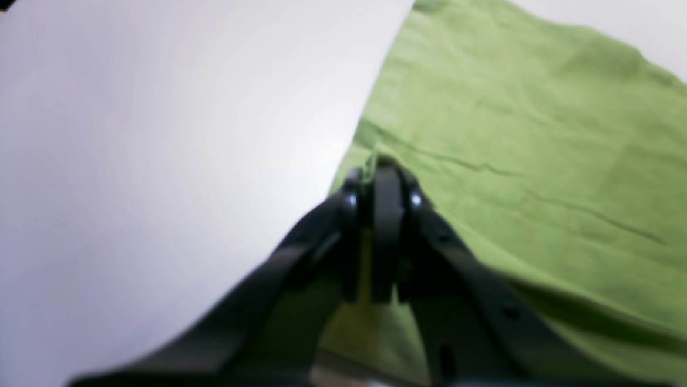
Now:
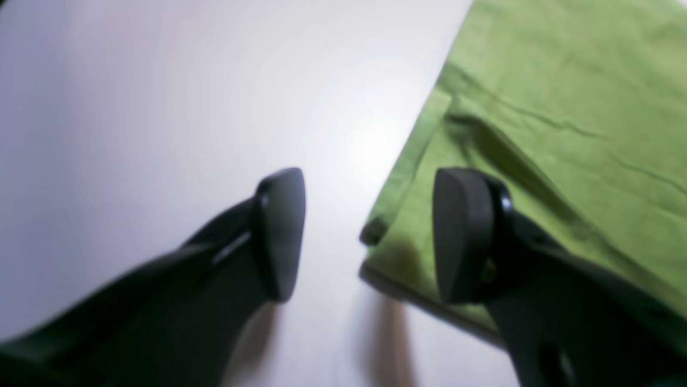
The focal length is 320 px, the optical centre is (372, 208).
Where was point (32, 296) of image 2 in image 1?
out of view
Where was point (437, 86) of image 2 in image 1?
[354, 142]
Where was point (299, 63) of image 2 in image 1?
[217, 132]
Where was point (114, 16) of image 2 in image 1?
[30, 103]
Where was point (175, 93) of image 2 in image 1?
[89, 175]
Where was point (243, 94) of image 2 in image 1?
[159, 170]
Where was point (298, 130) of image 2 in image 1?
[215, 201]
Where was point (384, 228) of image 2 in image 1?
hidden
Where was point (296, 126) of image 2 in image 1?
[214, 197]
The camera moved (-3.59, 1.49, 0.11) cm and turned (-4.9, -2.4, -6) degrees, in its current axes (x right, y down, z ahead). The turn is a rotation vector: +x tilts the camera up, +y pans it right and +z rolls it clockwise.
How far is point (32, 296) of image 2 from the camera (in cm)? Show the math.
Same point in image 1: out of view, so can't triangulate
Depth by eye ≈ 13.7 cm
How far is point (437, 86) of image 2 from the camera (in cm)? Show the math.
Same point in image 1: (354, 142)
Lens distortion: small
With the camera's turn undone = (354, 142) rotated by (4.9, 2.4, 6) degrees = (376, 112)
Shift in x = 376 - 437 = -61 px
Pixels from centre = 376 - 372 = 4 px
Depth = (focal length * move right - pixels from centre * move ahead) / shift = (320 * (-3.59) - 4 * 0.11) / (-61) = (-1148.8 - 0.44) / (-61) = -1149.24 / (-61) = 18.8 cm
